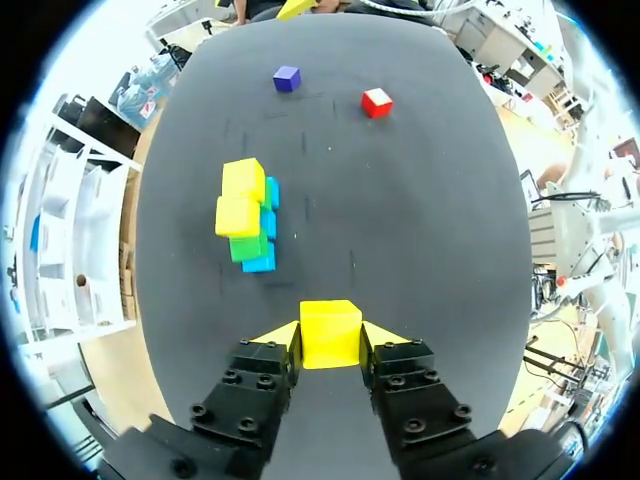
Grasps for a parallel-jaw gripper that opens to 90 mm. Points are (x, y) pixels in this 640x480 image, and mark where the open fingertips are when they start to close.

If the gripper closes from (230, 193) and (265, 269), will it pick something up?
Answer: No

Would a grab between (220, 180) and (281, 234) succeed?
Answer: Yes

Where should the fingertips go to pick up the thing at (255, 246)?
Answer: [[223, 247], [277, 174]]

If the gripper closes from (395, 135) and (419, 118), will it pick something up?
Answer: No

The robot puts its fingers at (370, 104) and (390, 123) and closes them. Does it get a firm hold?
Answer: No

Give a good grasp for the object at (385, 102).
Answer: [[367, 116], [392, 111]]

